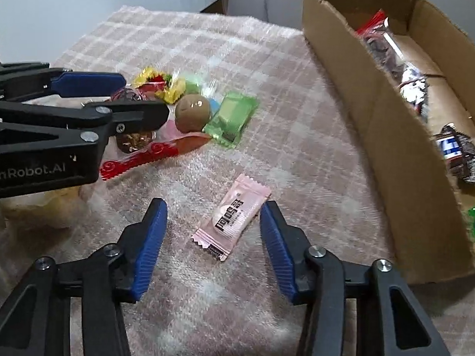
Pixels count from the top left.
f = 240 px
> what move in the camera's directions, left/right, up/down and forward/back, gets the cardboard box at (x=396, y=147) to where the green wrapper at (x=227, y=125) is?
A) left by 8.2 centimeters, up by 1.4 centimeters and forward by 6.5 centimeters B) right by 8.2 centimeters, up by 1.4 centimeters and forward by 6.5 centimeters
A
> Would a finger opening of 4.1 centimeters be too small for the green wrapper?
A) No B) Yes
A
